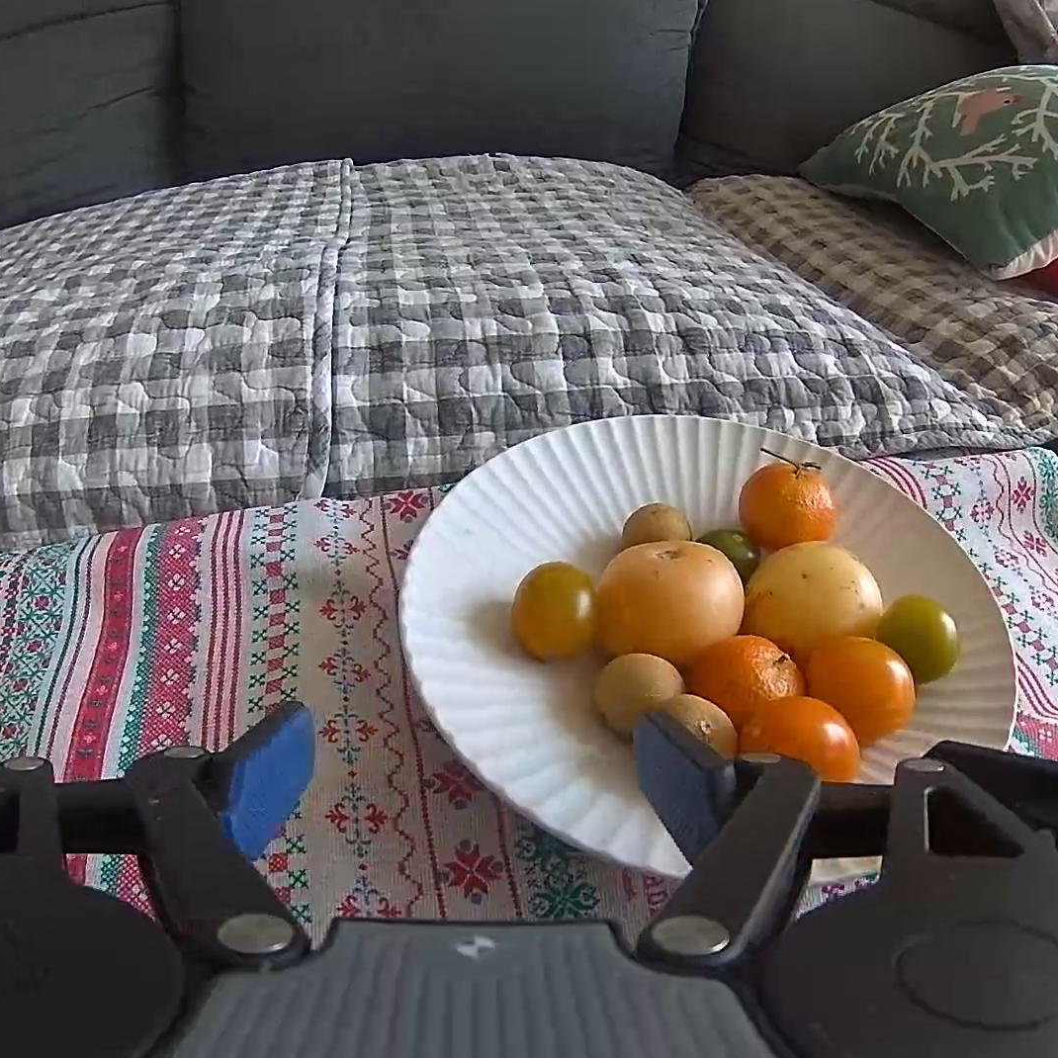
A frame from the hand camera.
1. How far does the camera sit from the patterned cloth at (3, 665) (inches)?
approx. 10.0in
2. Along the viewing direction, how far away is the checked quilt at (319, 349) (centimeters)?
approx. 33.2cm
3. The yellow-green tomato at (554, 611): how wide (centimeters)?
approx. 2.7cm
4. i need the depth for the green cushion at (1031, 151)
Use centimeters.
approx. 35.8cm
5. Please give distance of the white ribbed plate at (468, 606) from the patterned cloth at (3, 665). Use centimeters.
approx. 19.2cm
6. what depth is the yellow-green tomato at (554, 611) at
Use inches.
approx. 9.0in
